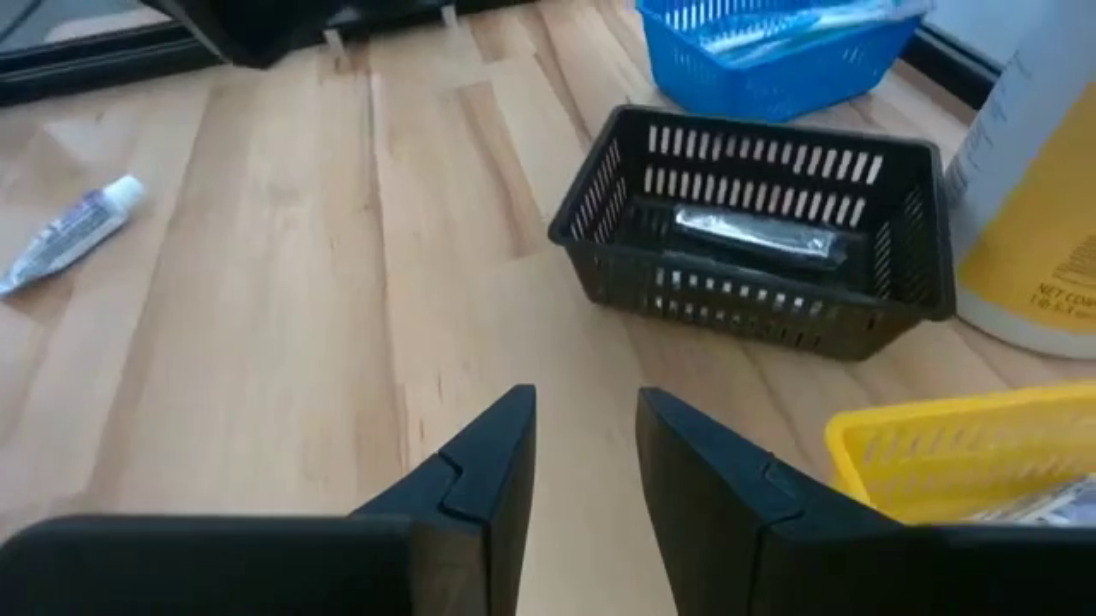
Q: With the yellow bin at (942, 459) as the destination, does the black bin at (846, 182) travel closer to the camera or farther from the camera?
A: closer
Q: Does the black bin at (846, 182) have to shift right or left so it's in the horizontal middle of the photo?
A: left
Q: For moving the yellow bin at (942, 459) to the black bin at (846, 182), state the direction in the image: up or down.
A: up
